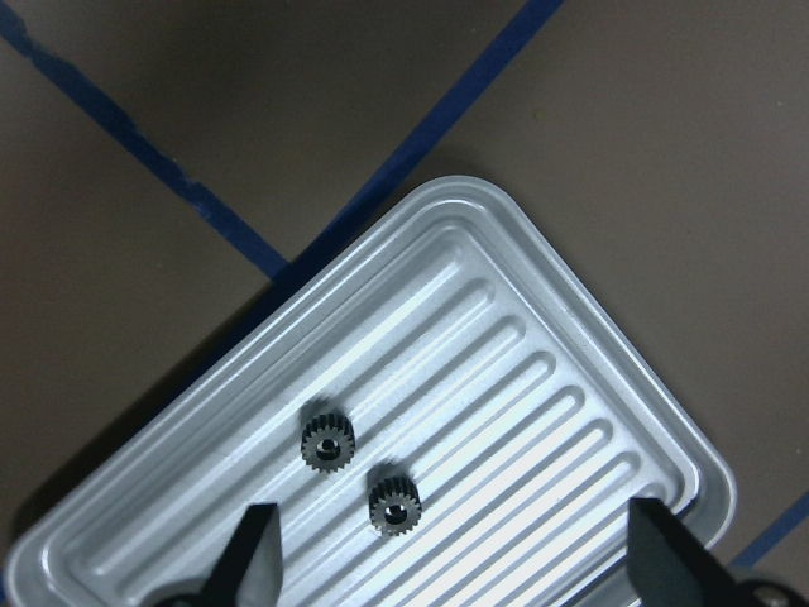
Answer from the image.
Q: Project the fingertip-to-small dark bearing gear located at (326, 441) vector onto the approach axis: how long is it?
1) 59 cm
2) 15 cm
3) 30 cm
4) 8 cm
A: 4) 8 cm
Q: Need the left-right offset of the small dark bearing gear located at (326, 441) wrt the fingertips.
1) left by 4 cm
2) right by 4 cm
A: 1) left by 4 cm
